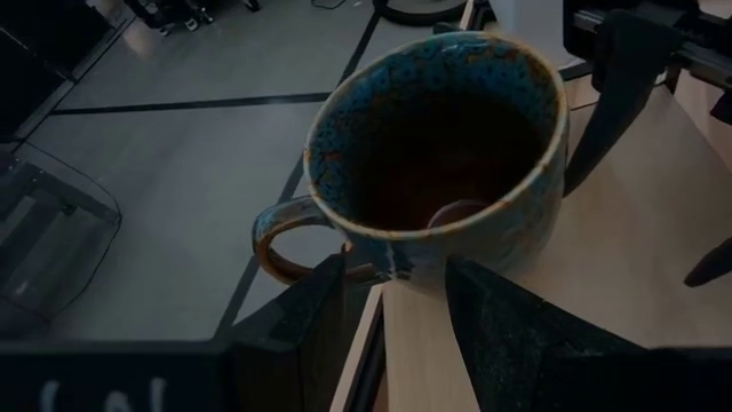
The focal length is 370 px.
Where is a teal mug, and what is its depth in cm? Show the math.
Location: (469, 62)
Edges: (405, 281), (417, 43)
Span in the image = √((417 - 405)² + (281 - 43)²) = 238 px
True span ≈ 9.5 cm
Distance = focal length × true span / span in the image = 370 × 9.5 / 238 = 14.8 cm
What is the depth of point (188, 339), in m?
1.520
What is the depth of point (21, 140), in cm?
332.7
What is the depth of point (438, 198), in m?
0.194
